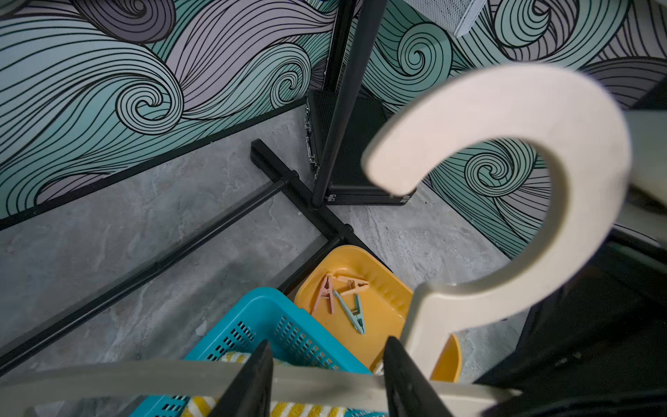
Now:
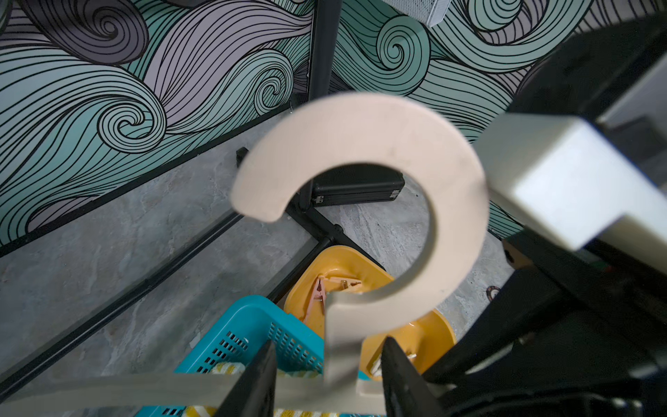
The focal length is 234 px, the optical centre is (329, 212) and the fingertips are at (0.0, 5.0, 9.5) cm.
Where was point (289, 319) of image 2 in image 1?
[301, 314]
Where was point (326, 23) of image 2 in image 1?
[368, 19]
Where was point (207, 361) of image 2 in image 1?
[217, 349]
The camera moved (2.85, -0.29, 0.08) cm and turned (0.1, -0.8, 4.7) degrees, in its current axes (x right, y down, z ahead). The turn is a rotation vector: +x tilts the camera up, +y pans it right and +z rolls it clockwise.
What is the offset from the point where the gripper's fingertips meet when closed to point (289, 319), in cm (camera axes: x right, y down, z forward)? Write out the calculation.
Same point in image 1: (301, 314)
Lens distortion: small
Without the rotation = (301, 314) rotated by (-0.1, 0.8, -4.7) degrees = (313, 316)
Shift in x = 313 - 289 = 24 px
Pixels from centre = 313 - 329 = -16 px
Depth = (focal length * move right - pixels from centre * move ahead) / shift = (234 * 2.85 - (-16) * 0.08) / 24 = (666.9 - (-1.28)) / 24 = 668.18 / 24 = 27.8 cm
Right of the camera: about -4.8 cm
Down from the camera: about 11.9 cm
Offset = (right, down, depth) - fingertips = (-4.8, 11.9, 27.8) - (0.0, 5.0, 9.5) = (-4.8, 6.9, 18.3) cm
Is that point where the fingertips would close? no
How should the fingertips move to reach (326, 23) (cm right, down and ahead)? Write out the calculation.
Same point in image 1: (368, 19)
Lens distortion: small
Without the rotation = (368, 19) rotated by (-0.1, 0.8, -4.7) degrees = (355, 17)
Shift in x = 355 - 326 = 29 px
Pixels from centre = 355 - 329 = 26 px
Depth = (focal length * move right - pixels from centre * move ahead) / shift = (234 * 2.85 - 26 * 0.08) / 29 = (666.9 - 2.08) / 29 = 664.82 / 29 = 22.9 cm
Right of the camera: about -0.3 cm
Down from the camera: about -17.4 cm
Offset = (right, down, depth) - fingertips = (-0.3, -17.4, 22.9) - (0.0, 5.0, 9.5) = (-0.3, -22.4, 13.4) cm
Is that point where the fingertips would close? no
